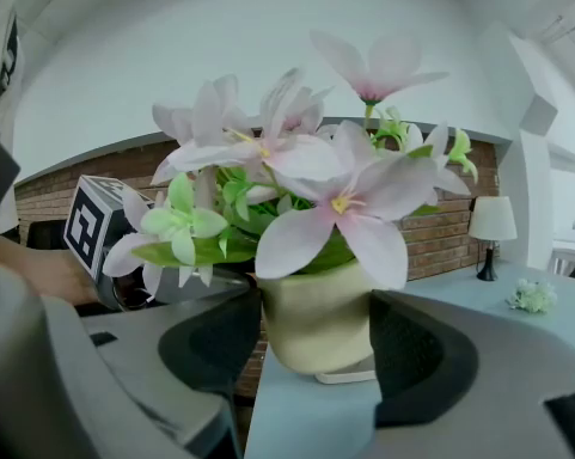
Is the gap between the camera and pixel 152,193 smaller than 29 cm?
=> No
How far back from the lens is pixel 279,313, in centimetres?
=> 9.7 cm
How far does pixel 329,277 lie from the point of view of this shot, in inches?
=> 3.3 in
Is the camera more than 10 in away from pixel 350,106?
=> Yes
